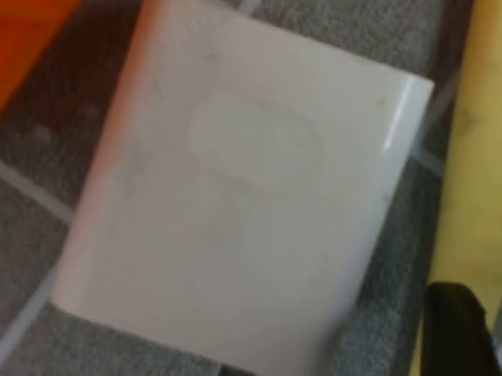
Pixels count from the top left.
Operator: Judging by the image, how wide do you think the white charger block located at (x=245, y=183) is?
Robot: 4.3 centimeters.
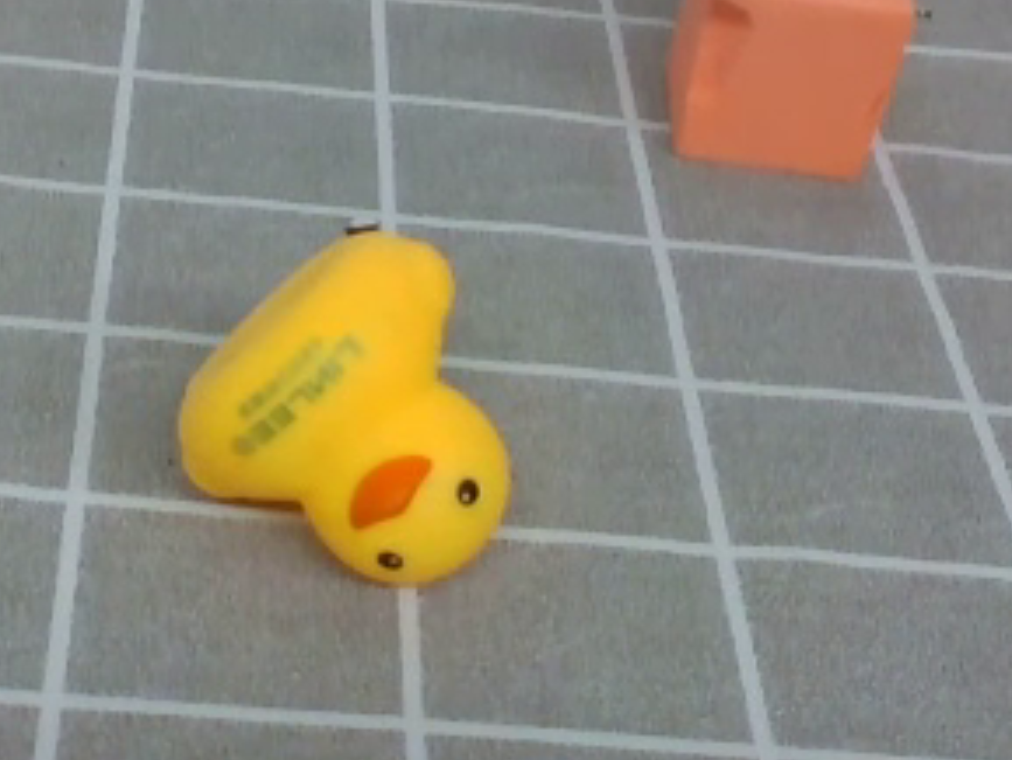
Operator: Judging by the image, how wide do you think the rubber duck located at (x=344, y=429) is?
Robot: 4.5 centimeters.
